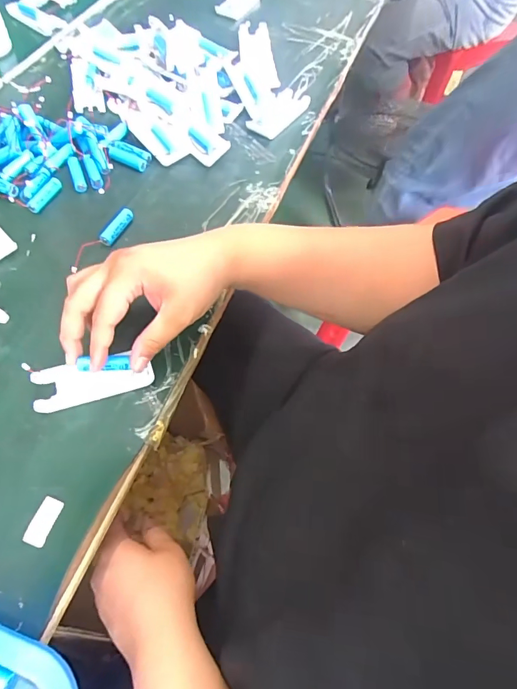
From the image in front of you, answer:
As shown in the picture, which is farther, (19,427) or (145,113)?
(145,113)

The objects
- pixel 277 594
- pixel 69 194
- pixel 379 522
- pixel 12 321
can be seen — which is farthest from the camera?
pixel 69 194

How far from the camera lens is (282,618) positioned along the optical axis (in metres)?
0.235

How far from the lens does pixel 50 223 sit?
470mm

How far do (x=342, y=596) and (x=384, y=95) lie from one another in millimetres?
1653

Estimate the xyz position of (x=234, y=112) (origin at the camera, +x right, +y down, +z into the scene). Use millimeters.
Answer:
(-36, -319, 601)

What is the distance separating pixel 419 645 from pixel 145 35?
0.803m

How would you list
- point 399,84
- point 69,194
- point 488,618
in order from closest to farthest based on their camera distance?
point 488,618
point 69,194
point 399,84

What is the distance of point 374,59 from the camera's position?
1.357 metres

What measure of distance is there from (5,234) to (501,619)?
1.712 feet

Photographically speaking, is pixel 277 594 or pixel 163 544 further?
pixel 163 544

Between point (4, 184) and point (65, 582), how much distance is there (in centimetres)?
43.6

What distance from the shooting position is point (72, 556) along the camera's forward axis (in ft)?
0.993

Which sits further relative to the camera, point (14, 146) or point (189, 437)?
point (189, 437)

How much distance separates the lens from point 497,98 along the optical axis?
80.7 cm

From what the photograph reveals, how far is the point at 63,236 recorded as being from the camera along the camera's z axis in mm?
465

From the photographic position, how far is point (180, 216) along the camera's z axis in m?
0.497

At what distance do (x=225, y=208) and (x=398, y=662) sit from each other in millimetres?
456

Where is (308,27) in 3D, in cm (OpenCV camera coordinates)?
(8.3, -54.3, 76.1)

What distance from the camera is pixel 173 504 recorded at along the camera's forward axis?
0.758 metres

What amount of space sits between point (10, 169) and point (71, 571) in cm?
45.1

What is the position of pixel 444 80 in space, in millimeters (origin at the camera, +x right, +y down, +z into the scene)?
(635, -903, 1539)

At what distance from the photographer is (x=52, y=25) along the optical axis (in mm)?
697
